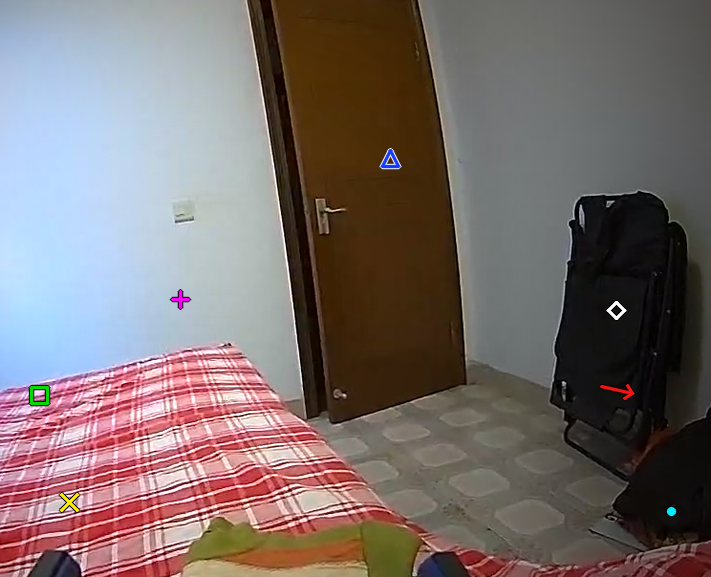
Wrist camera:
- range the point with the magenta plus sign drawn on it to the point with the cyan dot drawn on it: 1.97 m
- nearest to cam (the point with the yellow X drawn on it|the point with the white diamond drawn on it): the point with the yellow X drawn on it
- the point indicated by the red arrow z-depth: 1.72 m
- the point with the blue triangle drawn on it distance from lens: 2.68 m
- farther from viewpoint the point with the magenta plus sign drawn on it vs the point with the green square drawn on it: the point with the magenta plus sign drawn on it
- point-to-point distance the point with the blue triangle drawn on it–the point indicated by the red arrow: 1.49 m
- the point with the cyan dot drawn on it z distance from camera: 1.30 m
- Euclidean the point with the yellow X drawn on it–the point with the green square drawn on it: 0.69 m
